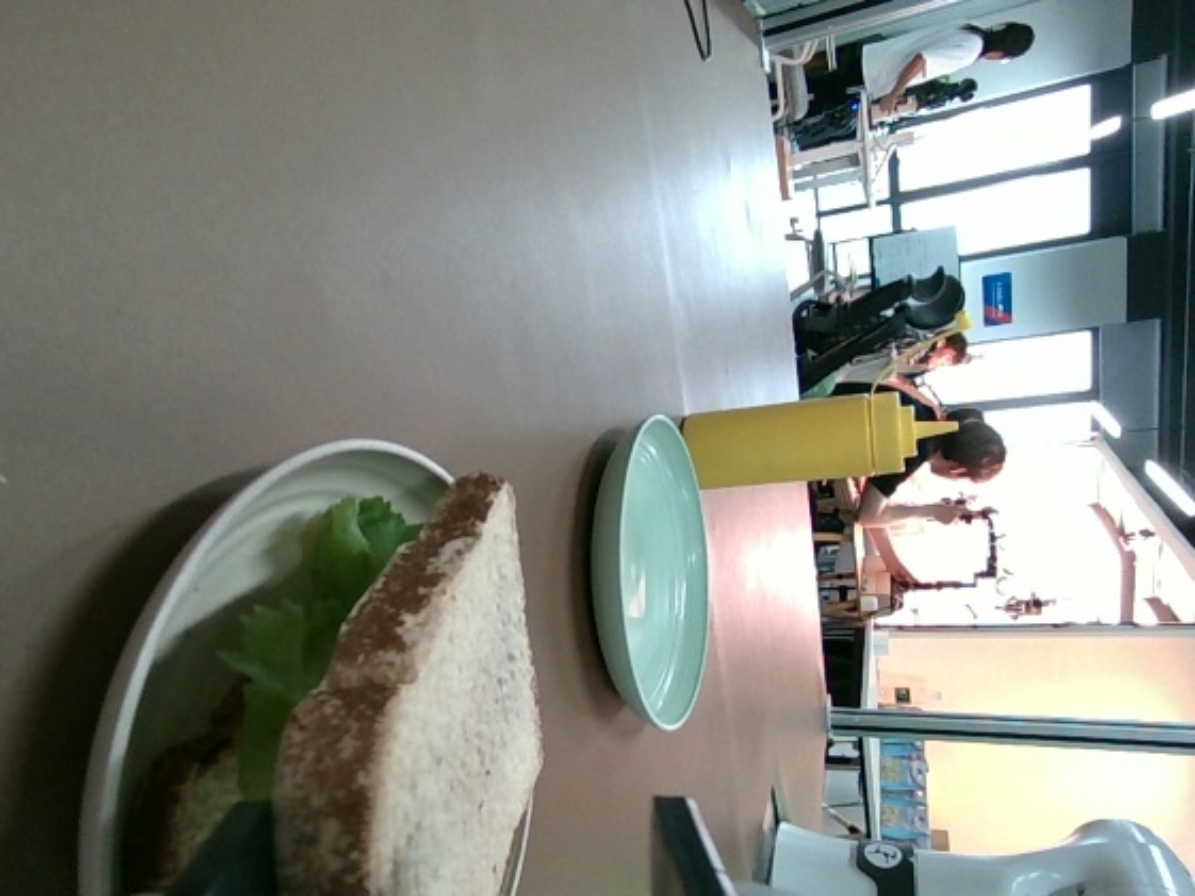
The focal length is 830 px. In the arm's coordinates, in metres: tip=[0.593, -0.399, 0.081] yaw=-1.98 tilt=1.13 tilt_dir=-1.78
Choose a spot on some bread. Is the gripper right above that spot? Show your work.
Bread: at (412, 756)
Where the gripper would land: (454, 829)
Gap right in the picture: about -0.021 m
Gap up in the picture: about 0.018 m
Picture right, in the arm's axes = (cos(yaw), sin(yaw)) = (cos(-1.98), sin(-1.98)) = (-0.398, -0.917)
Picture up, in the arm's axes = (-sin(yaw), cos(yaw)) = (0.917, -0.398)
Move = gap right * picture right + gap up * picture up = -0.021 * (-0.398, -0.917) + 0.018 * (0.917, -0.398) = (0.025, 0.012) m
Goal = tip + move = (0.593, -0.399) + (0.025, 0.012) = (0.618, -0.387) m
Distance to move = sqrt(0.025^2 + 0.012^2) = 0.028 m
Lined up (within 0.02 m)? 0.028 >= 0.02, so no
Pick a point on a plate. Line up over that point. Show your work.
Plate: at (648, 552)
Where the gripper would land: (454, 829)
Gap right in the picture: about 0.405 m
Gap up in the picture: about 0.076 m
Picture right, in the arm's axes = (cos(yaw), sin(yaw)) = (cos(-1.98), sin(-1.98)) = (-0.398, -0.917)
Picture up, in the arm's axes = (-sin(yaw), cos(yaw)) = (0.917, -0.398)
Move = gap right * picture right + gap up * picture up = 0.405 * (-0.398, -0.917) + 0.076 * (0.917, -0.398) = (-0.091, -0.402) m
Goal = tip + move = (0.593, -0.399) + (-0.091, -0.402) = (0.502, -0.801) m
Distance to move = sqrt((-0.091)^2 + (-0.402)^2) = 0.412 m
Already lined up (within 0.02 m)? 0.412 >= 0.02, so no
